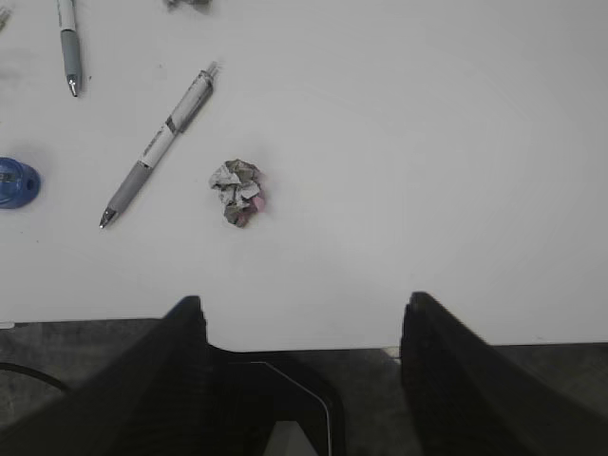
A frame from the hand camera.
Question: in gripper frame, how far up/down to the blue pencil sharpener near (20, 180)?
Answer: It's 48 millimeters down.

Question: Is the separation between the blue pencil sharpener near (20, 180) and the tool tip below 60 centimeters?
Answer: yes

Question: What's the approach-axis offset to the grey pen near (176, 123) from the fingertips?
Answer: Something like 245 millimeters.

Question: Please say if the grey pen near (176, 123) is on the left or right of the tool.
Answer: From what I can see, left.

